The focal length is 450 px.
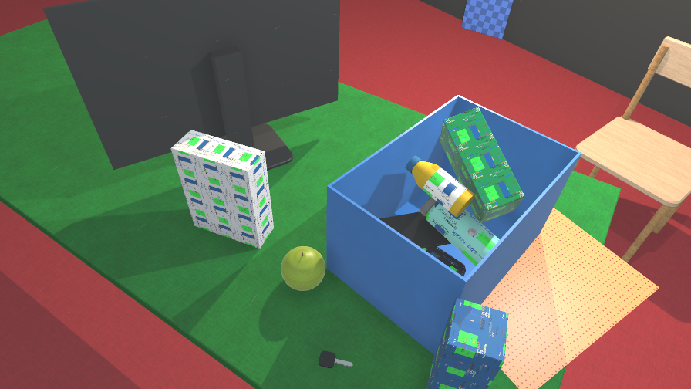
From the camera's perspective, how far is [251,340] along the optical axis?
30.15 inches

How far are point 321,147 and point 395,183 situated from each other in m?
0.30

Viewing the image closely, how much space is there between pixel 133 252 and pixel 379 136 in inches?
25.11

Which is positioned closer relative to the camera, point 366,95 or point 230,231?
point 230,231

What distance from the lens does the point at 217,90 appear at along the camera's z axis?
952 millimetres

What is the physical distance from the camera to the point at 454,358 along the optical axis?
0.58 m

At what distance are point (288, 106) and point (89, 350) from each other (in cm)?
131.5

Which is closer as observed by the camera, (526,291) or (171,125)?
(526,291)

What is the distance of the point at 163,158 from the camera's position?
108.8 centimetres

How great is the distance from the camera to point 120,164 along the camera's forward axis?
94.6cm

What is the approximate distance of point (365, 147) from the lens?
3.747 ft

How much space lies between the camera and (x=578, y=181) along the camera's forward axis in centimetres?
107.8

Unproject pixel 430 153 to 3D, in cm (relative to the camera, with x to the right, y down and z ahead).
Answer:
(18.1, -8.8, 96.3)

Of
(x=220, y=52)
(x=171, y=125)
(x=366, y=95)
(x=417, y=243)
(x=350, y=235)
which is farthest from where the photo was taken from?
(x=366, y=95)

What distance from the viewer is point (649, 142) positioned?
1.99 meters

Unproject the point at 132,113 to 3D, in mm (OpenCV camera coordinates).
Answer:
(-420, -159, 890)

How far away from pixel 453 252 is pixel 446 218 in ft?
0.47
